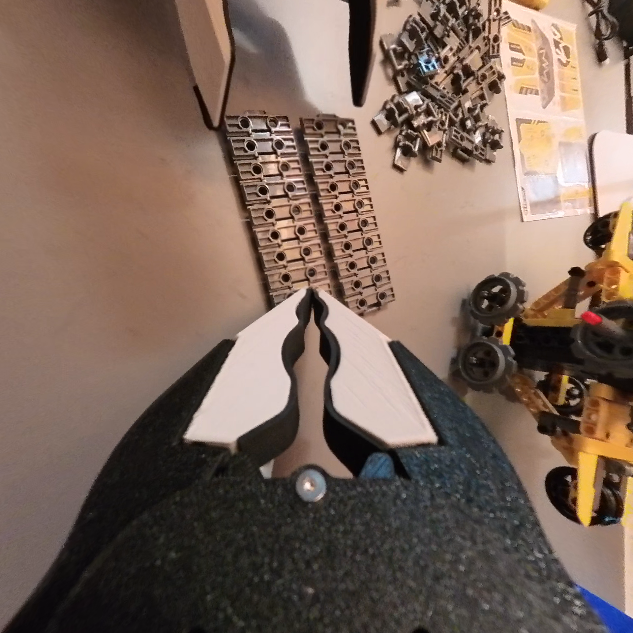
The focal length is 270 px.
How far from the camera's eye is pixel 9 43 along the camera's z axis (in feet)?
0.37

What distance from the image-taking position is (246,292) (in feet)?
0.49

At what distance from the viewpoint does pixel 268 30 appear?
0.15 metres

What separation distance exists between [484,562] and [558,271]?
31.8 centimetres

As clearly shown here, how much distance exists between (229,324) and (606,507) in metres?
0.24

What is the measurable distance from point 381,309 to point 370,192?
80mm

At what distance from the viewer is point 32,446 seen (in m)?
0.11

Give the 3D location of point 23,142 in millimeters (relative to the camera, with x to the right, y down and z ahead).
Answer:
(-125, -74, 114)

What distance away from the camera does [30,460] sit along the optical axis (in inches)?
4.45

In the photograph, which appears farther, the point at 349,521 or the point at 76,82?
the point at 76,82

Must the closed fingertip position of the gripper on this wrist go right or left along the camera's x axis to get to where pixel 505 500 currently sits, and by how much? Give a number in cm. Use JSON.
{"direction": "right", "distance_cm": 3.8}

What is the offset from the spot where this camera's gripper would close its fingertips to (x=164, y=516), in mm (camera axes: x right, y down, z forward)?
(-27, 50, -105)

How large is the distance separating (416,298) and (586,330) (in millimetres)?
92

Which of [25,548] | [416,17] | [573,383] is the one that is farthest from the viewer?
[573,383]

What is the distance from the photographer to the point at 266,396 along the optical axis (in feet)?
0.25

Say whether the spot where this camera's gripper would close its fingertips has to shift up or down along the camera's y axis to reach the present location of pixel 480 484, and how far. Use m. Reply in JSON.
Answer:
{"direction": "down", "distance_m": 0.050}

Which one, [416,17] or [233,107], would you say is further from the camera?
[416,17]

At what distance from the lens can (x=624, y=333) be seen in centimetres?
12.9

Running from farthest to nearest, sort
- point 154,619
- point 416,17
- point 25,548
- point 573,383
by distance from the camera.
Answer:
1. point 573,383
2. point 416,17
3. point 25,548
4. point 154,619

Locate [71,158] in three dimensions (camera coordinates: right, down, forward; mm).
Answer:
(-111, -71, 120)

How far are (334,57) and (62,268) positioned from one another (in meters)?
0.20

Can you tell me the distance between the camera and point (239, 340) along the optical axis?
9.6cm

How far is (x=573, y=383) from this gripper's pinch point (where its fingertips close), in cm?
24.1

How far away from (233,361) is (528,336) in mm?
205

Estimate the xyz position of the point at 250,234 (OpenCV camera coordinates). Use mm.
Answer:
(-37, -46, 150)

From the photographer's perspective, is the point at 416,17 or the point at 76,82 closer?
the point at 76,82

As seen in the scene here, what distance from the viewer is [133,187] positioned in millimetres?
129
